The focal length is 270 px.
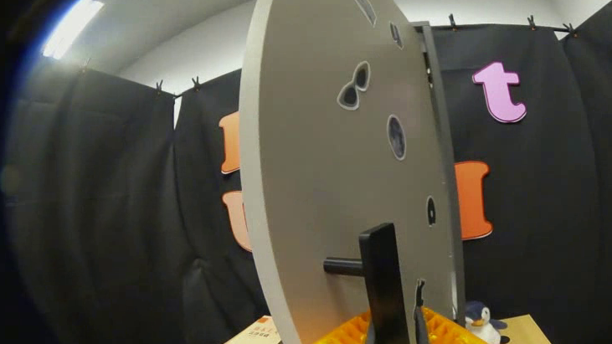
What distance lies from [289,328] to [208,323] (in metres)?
1.229

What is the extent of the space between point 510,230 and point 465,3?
1.531 meters

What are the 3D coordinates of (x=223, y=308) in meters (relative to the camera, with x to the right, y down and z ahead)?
(-0.441, 0.680, 1.091)

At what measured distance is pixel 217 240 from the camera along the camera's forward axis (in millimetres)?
1157

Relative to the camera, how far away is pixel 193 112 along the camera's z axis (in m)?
1.324

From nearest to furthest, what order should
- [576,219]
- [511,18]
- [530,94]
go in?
[576,219] < [530,94] < [511,18]

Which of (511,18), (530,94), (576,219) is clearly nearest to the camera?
(576,219)

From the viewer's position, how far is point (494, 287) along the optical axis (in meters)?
0.681

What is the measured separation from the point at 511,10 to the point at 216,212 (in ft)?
6.675

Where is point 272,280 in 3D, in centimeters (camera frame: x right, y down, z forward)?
(-1.8, 5.3, 11.2)

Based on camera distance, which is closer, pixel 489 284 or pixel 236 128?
pixel 489 284

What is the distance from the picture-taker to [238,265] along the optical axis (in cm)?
109.7

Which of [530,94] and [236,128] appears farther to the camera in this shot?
[236,128]

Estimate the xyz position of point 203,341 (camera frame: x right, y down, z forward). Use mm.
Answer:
(-555, 820, 957)

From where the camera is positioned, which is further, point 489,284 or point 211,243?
point 211,243

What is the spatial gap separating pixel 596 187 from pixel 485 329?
0.697 meters

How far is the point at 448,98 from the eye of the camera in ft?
2.703

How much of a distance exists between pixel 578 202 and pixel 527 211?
210 millimetres

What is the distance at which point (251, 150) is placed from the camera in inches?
4.72

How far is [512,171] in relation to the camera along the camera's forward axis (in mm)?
700

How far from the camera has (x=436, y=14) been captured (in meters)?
1.226

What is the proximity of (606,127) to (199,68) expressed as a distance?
7.836 ft

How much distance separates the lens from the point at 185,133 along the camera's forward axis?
1297 mm
